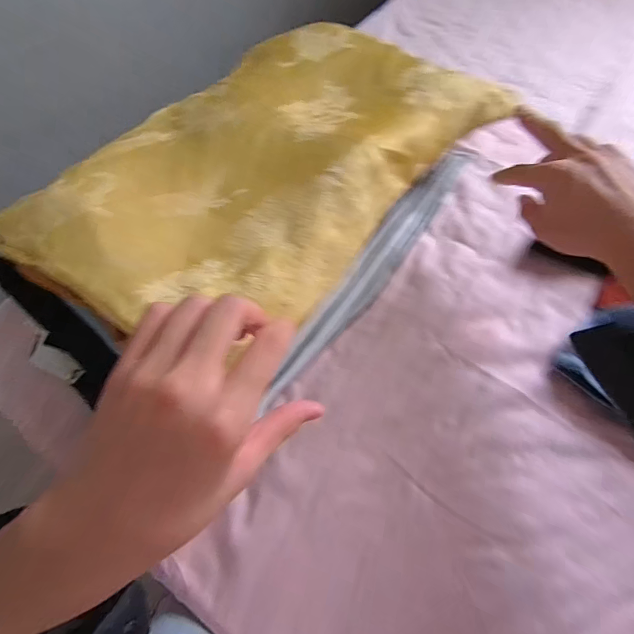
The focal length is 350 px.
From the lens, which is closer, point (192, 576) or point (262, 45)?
point (192, 576)

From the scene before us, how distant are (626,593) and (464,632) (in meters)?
0.136

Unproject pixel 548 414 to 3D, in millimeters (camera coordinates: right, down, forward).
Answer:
(224, 93, 343)

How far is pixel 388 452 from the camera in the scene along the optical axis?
0.325 m

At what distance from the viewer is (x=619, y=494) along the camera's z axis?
31.9cm

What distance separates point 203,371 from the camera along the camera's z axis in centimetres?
16.3

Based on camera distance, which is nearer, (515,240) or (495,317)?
(495,317)

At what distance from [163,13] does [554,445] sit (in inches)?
37.89

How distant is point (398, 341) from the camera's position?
14.40 inches

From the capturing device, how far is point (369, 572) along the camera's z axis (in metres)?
0.290

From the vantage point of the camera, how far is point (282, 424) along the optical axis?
8.29 inches

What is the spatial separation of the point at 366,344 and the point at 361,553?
0.587 feet

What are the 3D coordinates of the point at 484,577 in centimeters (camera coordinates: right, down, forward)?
(13.4, 20.8, 29.0)

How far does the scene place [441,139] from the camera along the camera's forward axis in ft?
1.205

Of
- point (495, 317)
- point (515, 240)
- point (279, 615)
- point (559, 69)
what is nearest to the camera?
point (279, 615)

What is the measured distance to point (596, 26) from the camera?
67.0 cm

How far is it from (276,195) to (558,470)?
360 mm

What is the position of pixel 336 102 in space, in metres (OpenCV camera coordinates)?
(0.023, -0.243, 0.387)

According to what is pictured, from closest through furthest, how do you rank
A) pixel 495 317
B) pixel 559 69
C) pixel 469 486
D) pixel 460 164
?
pixel 469 486, pixel 495 317, pixel 460 164, pixel 559 69

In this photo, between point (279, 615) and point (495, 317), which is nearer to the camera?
point (279, 615)

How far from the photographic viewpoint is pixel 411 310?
1.250 ft

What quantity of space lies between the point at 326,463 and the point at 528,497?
0.583 ft

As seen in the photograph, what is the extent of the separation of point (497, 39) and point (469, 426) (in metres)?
0.716
